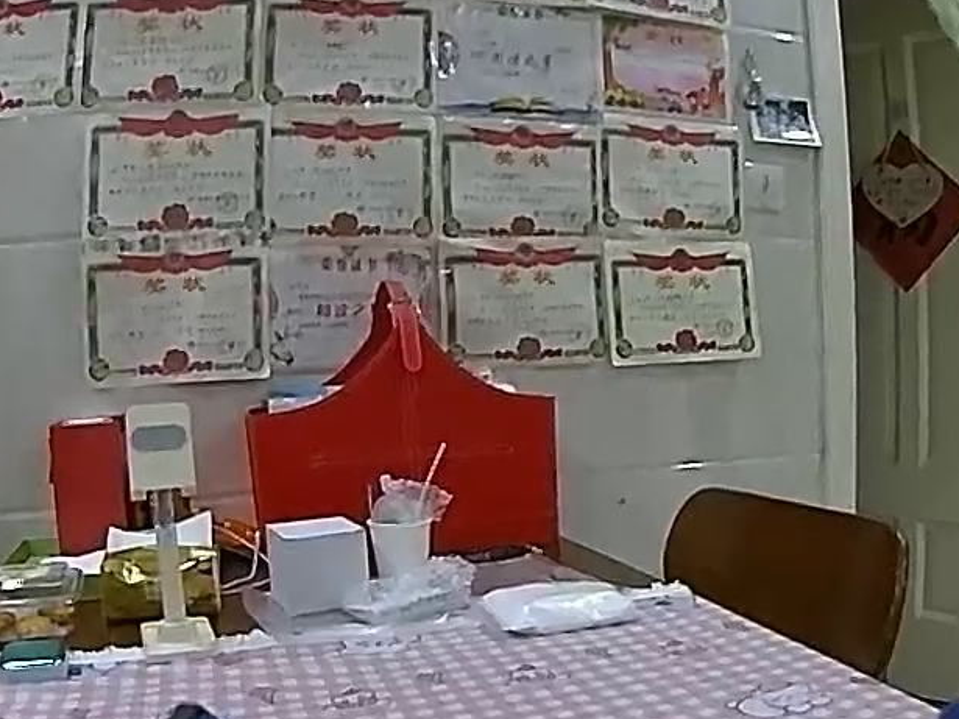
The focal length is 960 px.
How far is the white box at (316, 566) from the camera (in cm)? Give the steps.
True size: about 10.9 cm
Edges: (270, 570), (368, 562)
Size in the image = sqrt((368 - 270)^2 + (570 - 562)^2) = 98 px
Depth = focal length * true size / size in the image = 960 * 10.9 / 98 = 106.8 cm
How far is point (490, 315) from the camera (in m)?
1.490
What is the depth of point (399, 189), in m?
1.420
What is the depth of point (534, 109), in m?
1.488
